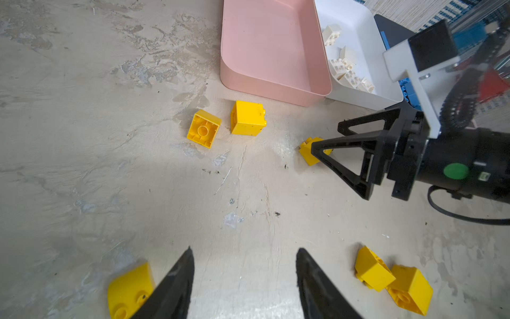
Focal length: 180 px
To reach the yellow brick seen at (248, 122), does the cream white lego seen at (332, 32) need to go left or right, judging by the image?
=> left
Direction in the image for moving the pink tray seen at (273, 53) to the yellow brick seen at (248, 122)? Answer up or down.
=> down
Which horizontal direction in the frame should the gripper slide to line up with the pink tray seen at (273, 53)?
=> right
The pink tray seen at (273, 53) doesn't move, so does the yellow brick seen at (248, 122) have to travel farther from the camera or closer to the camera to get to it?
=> farther
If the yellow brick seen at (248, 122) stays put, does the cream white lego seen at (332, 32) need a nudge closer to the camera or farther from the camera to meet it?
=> closer
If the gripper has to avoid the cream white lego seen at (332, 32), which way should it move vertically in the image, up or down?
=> down
